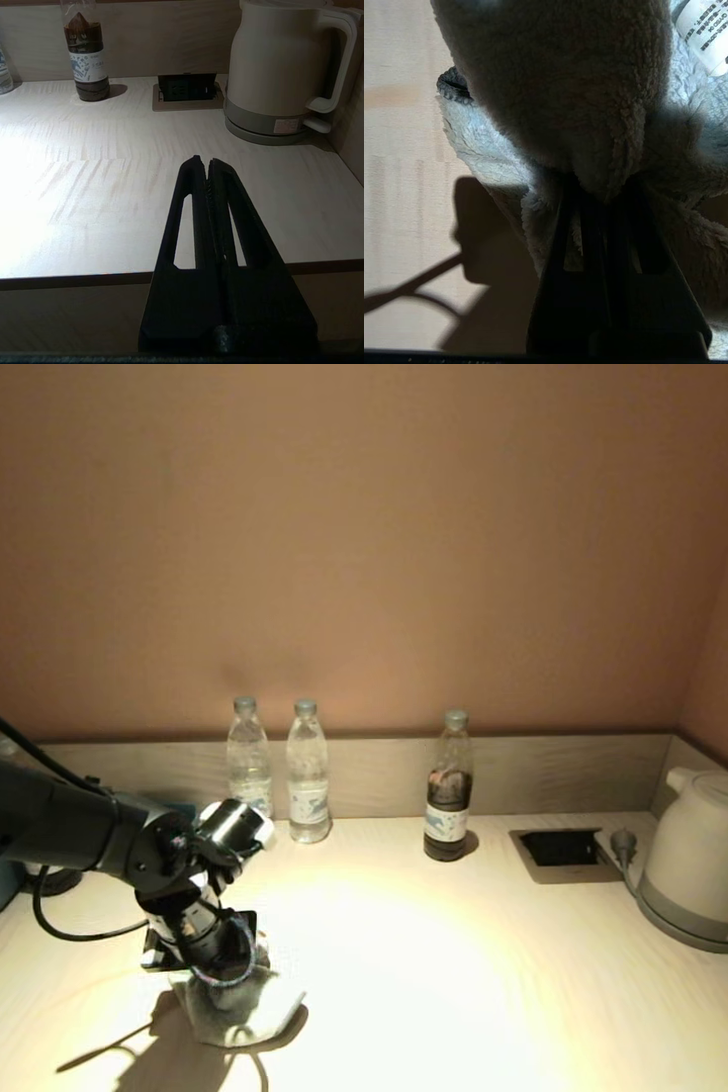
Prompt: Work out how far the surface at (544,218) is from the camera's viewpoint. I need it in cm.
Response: 12.5

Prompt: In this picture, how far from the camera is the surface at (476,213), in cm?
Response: 14.5

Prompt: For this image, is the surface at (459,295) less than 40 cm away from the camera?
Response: Yes.

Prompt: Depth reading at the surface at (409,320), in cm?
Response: 17.0

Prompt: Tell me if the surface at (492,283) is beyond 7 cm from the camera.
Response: Yes.

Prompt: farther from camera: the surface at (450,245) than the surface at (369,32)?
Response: Yes.

